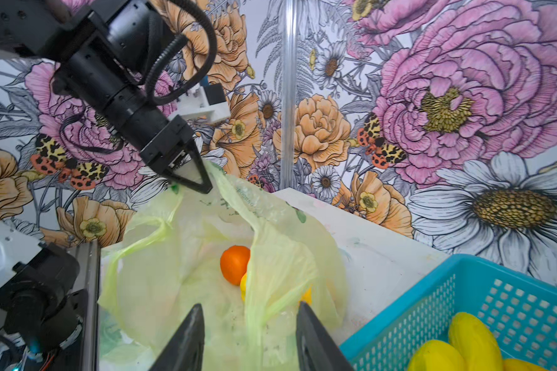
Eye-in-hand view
Q1. Looking down the gripper's axis, how far ahead of the tips is the lumpy yellow fruit near column 436, row 356 (m)? Use a full sentence.
A1. The along-axis distance from the fingertips to the lumpy yellow fruit near column 436, row 356 works out to 0.080 metres.

Q2. From fingertips to the teal basket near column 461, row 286, what's the distance (m)? Use a full sentence.
A2. The distance from the fingertips to the teal basket is 0.419 metres.

Q3. Tell me the sideways distance I'd have to cover to line up with the lumpy yellow fruit near column 436, row 356. I need it in m. Use a full sentence.
A3. I need to move sideways to line up with the lumpy yellow fruit near column 436, row 356, and the move is 0.227 metres to the right.

Q4. My camera shows the lumpy yellow fruit near column 436, row 356; should I move up or down in this frame to point straight at it? Use a full sentence.
A4. In the camera picture, the vertical way to aim at the lumpy yellow fruit near column 436, row 356 is down.

